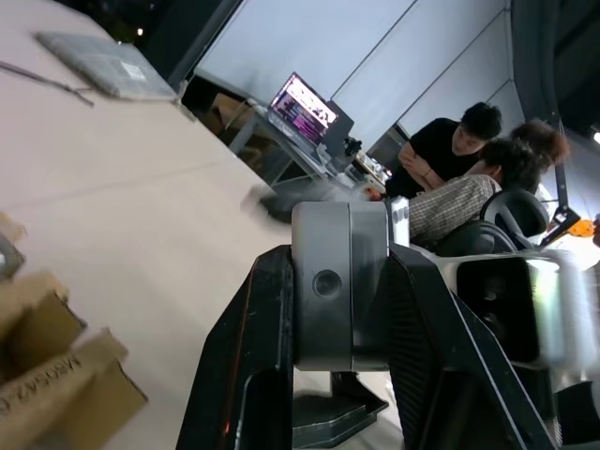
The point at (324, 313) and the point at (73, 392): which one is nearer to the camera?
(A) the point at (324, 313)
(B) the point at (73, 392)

(A) the point at (324, 313)

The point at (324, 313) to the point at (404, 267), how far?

2.2 cm

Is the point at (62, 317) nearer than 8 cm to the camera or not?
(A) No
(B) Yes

(A) No

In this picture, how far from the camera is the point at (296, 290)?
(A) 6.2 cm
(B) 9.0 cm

(B) 9.0 cm

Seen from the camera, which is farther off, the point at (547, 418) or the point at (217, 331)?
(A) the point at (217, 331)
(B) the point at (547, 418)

(B) the point at (547, 418)

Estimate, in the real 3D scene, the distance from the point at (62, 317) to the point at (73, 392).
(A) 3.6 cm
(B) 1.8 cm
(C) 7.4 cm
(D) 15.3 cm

(A) 3.6 cm

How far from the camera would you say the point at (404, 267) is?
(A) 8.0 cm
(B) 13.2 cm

(A) 8.0 cm

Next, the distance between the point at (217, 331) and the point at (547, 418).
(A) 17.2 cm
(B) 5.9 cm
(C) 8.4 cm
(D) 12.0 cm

(D) 12.0 cm

